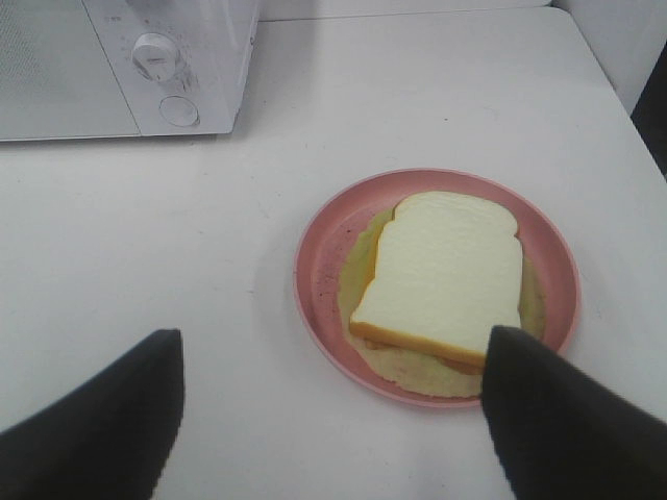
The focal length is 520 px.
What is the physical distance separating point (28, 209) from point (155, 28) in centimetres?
21.0

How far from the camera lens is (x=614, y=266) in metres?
0.42

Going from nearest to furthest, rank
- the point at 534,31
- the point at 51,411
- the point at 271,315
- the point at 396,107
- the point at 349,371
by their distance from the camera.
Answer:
the point at 51,411 < the point at 349,371 < the point at 271,315 < the point at 396,107 < the point at 534,31

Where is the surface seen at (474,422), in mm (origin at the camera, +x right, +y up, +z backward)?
(92, -126, -343)

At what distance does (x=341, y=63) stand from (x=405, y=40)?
0.297ft

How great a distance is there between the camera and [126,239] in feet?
1.51

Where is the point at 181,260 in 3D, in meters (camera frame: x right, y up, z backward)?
(-0.128, -0.026, -0.441)

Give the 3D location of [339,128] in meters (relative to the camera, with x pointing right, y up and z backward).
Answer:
(0.006, 0.106, -0.543)

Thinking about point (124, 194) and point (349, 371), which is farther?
point (124, 194)

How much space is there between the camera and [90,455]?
0.249 ft

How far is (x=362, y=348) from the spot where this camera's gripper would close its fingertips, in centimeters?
24.6

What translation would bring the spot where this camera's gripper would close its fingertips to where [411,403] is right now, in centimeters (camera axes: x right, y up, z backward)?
(4.9, -8.0, -21.3)

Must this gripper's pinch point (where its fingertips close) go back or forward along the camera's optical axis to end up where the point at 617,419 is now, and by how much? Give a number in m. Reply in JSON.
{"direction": "back", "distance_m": 0.041}

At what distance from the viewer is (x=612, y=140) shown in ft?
1.68

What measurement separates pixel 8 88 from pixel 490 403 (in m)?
0.53

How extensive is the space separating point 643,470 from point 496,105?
532 millimetres

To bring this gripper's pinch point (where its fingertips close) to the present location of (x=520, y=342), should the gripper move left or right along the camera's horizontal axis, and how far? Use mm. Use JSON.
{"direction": "right", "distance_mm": 38}

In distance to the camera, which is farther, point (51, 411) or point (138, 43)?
point (138, 43)

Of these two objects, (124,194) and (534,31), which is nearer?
(124,194)

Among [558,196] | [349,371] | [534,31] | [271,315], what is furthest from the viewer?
[534,31]

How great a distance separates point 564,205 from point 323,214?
213 mm

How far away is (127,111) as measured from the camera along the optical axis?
503 millimetres

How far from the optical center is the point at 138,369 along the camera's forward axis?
0.311 ft

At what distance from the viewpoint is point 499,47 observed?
0.62 meters

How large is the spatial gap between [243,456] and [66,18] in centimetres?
36.9

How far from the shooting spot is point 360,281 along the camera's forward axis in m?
0.39

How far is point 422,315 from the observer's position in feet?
1.11
